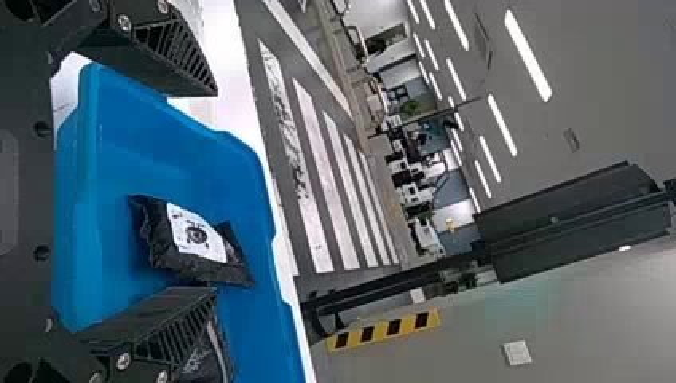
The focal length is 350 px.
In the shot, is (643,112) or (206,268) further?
(643,112)

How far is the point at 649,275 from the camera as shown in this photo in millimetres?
1921

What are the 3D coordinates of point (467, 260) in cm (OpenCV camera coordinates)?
(54.9, 31.3, 152.4)

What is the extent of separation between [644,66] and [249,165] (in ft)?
10.507

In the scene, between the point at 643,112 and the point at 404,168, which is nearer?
the point at 643,112

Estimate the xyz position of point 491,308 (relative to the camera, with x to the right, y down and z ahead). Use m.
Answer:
(0.919, 0.736, 2.133)

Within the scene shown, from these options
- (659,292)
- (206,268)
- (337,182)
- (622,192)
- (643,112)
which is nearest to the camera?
(206,268)

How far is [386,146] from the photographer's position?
746.4 centimetres

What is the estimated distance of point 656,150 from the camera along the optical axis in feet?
8.796

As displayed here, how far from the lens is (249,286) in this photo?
1.302 ft

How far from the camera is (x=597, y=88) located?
3138mm

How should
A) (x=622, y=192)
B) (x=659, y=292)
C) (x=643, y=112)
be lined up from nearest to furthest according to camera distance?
1. (x=622, y=192)
2. (x=659, y=292)
3. (x=643, y=112)

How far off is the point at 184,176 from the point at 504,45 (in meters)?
5.523

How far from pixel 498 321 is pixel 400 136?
632.5 centimetres

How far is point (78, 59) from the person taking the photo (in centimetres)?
34.2

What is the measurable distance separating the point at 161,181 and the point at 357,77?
7.732m

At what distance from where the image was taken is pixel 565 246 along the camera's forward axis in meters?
1.507

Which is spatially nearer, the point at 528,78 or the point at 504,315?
the point at 504,315

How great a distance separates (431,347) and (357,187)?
10.508ft

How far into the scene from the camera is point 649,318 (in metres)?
1.884

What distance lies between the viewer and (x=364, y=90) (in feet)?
25.531

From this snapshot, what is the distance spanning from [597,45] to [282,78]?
2.846 metres

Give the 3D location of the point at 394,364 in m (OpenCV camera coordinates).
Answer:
(0.333, 1.138, 2.243)
